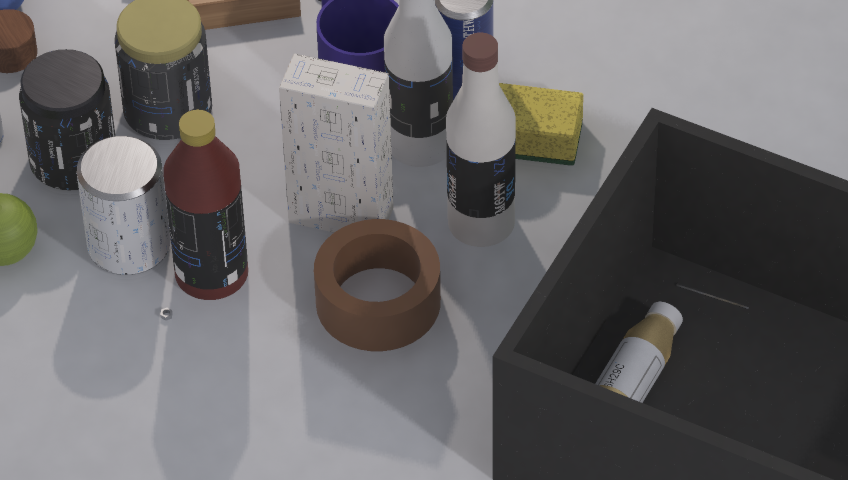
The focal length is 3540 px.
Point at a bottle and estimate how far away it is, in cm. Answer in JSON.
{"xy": [205, 211], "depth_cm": 301.5}
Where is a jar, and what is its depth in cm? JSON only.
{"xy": [63, 113], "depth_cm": 310.8}
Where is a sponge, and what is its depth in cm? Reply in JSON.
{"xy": [545, 123], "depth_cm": 317.9}
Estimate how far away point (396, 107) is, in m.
3.151
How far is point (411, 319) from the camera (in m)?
3.049
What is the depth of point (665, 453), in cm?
283.0
